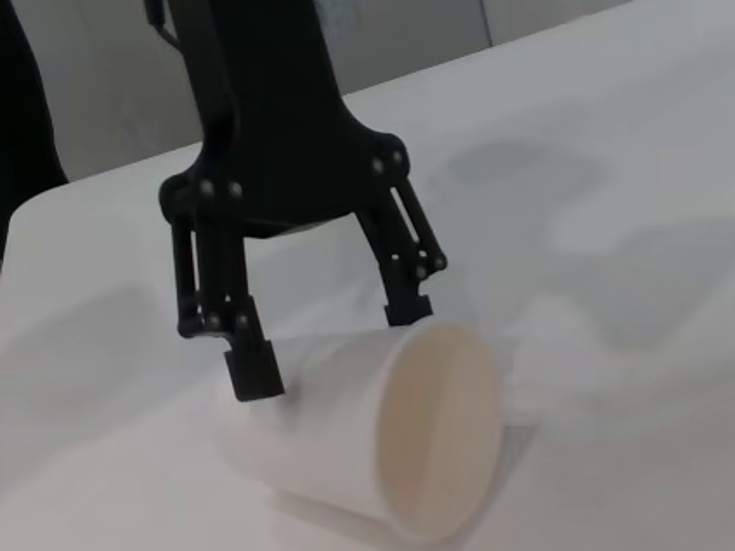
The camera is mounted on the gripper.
How much deeper does the spot at (110, 279) sit in the image than the cup located at (397, 430)?

9 inches

How much deeper does the spot at (106, 80) sit in the image than the spot at (522, 357)?

57 inches

How much deeper does the spot at (477, 42) sit in the image than the spot at (396, 383)?

62 inches

What's the camera's distance to the spot at (234, 236)?

13 inches

How far away from the viewer does the spot at (205, 314) sit?

13 inches

Find the distance between the cup located at (397, 430) and the spot at (106, 80).

65 inches

Judging from the image, how far is the spot at (234, 236) from the spot at (110, 279)?

10 inches

